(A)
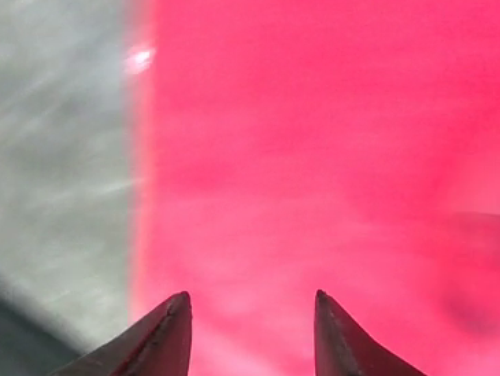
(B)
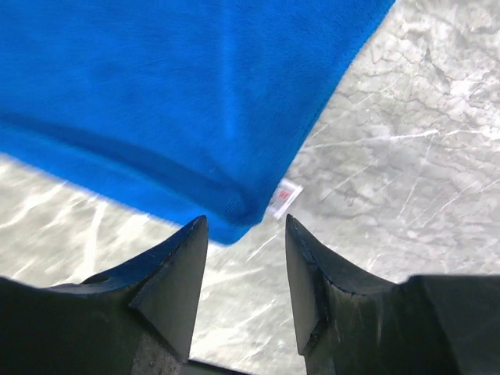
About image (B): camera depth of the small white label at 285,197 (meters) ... 0.214
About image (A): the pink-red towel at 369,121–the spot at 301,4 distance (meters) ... 0.054
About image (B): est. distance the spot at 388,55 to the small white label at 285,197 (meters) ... 0.108
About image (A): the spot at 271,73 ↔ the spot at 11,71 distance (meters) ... 0.137
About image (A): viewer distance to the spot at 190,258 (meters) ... 0.265
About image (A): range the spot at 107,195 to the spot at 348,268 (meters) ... 0.125
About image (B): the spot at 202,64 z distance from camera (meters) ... 0.168
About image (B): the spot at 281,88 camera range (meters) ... 0.178
